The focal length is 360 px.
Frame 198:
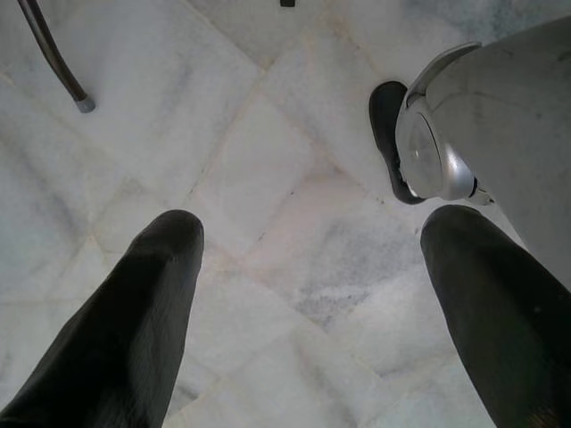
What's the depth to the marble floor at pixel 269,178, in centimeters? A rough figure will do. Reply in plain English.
Maybe 59 centimeters.

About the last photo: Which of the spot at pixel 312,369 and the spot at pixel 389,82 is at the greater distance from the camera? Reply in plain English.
The spot at pixel 312,369 is farther.

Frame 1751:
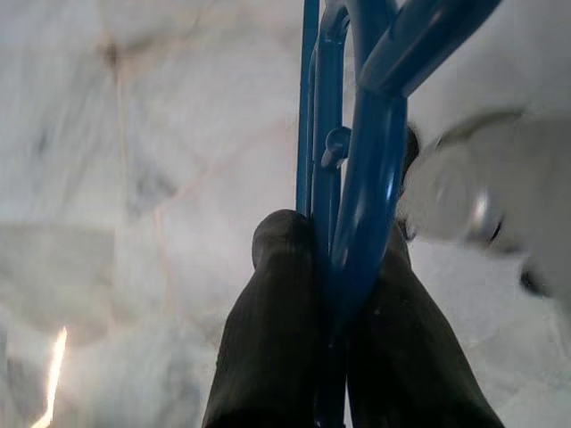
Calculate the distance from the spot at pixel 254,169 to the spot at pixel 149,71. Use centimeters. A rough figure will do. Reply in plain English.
Estimated: 25 centimeters.

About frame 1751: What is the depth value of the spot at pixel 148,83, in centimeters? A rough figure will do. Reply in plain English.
The depth is 60 centimeters.

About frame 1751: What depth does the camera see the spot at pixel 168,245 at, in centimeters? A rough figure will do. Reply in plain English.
The depth is 65 centimeters.

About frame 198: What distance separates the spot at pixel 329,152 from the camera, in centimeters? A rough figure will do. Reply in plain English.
It's about 57 centimeters away.

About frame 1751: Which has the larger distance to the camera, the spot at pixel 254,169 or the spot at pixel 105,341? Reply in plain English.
The spot at pixel 105,341 sits farther back.

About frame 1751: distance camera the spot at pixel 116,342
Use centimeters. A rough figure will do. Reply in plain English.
Around 70 centimeters.

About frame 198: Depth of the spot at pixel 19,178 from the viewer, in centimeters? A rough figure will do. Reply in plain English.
63 centimeters.

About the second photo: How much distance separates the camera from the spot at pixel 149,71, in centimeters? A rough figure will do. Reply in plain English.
It's roughly 60 centimeters from the lens.

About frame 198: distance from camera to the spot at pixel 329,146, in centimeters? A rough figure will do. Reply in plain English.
Approximately 57 centimeters.

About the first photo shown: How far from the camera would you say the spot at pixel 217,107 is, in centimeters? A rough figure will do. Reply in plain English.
I'd say 56 centimeters.

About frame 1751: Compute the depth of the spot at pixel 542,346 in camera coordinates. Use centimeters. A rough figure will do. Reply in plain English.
I'd estimate 62 centimeters.

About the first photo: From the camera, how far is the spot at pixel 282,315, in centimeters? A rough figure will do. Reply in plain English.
I'd say 65 centimeters.

